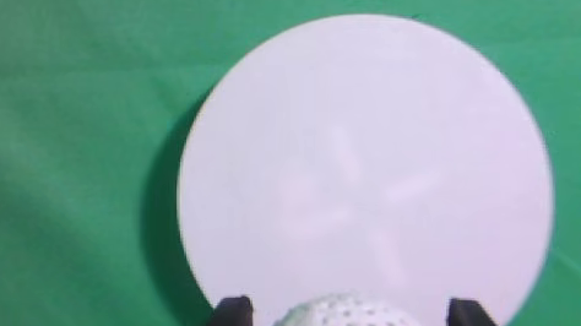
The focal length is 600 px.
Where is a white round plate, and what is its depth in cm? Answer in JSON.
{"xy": [365, 159], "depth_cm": 19.4}
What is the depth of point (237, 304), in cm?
11.3
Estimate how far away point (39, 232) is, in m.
0.22
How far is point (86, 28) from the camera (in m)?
0.21
